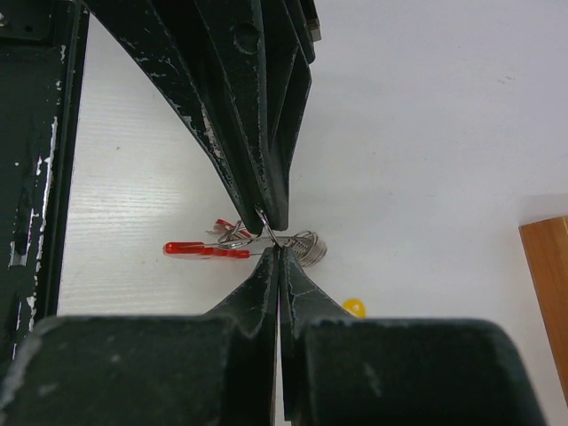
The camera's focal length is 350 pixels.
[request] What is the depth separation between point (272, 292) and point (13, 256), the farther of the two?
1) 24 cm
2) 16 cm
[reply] 2) 16 cm
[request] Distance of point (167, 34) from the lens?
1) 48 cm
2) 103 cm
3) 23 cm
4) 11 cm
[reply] 4) 11 cm
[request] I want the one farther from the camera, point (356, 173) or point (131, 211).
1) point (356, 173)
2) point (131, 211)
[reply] 1) point (356, 173)
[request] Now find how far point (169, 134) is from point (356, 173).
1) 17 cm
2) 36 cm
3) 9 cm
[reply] 1) 17 cm
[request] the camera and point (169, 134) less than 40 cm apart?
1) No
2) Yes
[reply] 2) Yes
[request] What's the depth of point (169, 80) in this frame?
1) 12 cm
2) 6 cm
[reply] 1) 12 cm
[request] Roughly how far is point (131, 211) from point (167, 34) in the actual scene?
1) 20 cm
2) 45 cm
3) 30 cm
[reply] 1) 20 cm
